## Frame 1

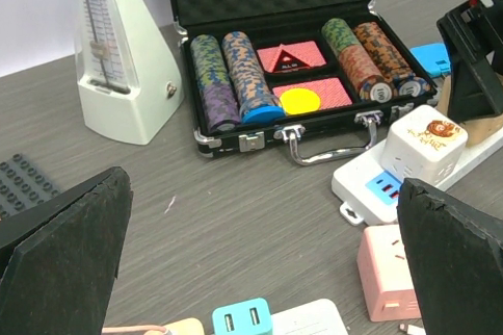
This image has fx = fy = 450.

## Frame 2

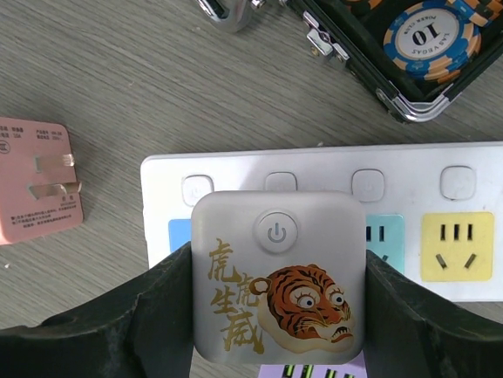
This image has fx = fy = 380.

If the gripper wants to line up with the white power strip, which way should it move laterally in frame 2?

right

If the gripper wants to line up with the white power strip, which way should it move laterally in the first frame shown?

right

